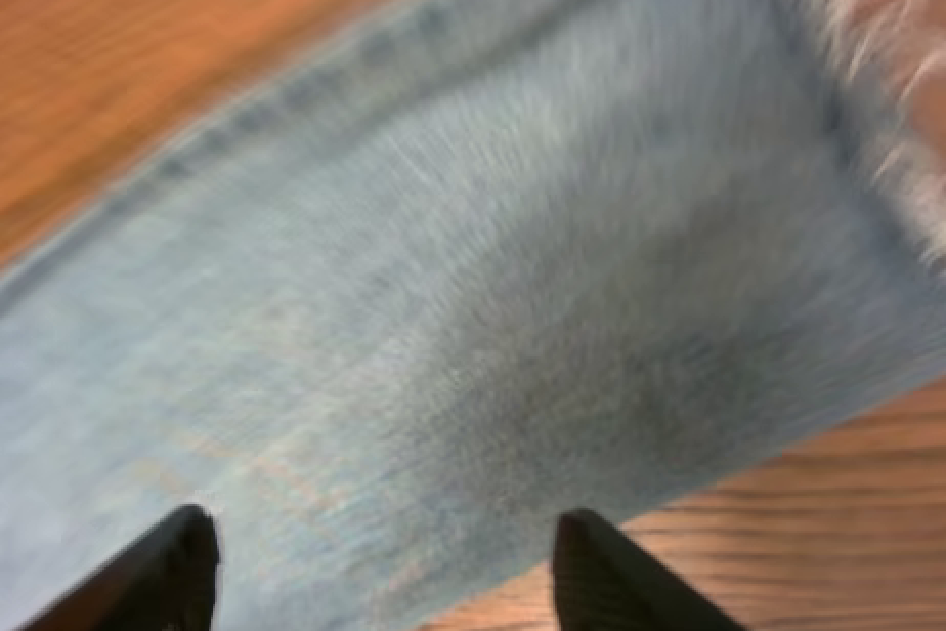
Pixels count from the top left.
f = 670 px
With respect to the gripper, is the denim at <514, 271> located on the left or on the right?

It's right for the denim at <514, 271>.

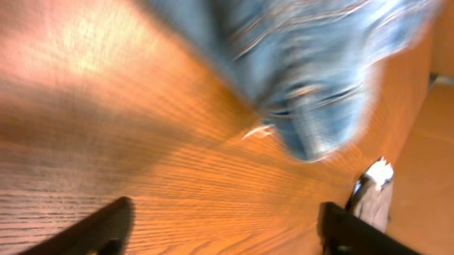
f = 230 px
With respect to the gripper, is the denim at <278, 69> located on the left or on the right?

It's right for the denim at <278, 69>.

